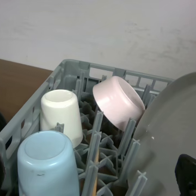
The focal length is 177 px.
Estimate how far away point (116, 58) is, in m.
0.58
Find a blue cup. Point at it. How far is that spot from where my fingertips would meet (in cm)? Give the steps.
Where the fingertips would meet: at (87, 162), depth: about 9.5 cm
Blue cup: at (48, 163), depth: about 16.3 cm
Forward = object depth - fingertip depth = 16.3 - 9.5 = 6.8 cm
Right of the fingertips: about -3.6 cm
Down from the fingertips: about 2.6 cm
Total distance = sqrt(forward^2 + right^2 + down^2) = sqrt(6.8^2 + (-3.6)^2 + 2.6^2) = 8.1 cm
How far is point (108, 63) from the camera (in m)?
0.60
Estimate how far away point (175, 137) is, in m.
0.25
